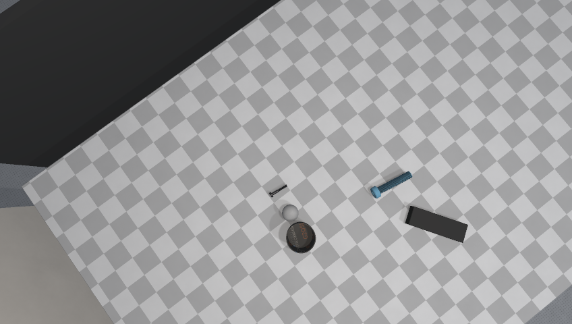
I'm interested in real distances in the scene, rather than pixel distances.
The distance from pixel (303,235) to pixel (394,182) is 22 cm.
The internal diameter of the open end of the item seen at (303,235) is 6 cm.
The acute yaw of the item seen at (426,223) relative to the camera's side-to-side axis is 19 deg.
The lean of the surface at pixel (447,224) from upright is 90 deg.
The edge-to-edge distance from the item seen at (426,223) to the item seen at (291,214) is 23 cm.
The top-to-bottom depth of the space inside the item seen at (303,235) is 4 cm.
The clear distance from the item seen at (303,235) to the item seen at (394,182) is 15 cm.
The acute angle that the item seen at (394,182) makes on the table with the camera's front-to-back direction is 65 deg.
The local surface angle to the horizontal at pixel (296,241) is 0 deg.
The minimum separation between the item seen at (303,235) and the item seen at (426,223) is 19 cm.
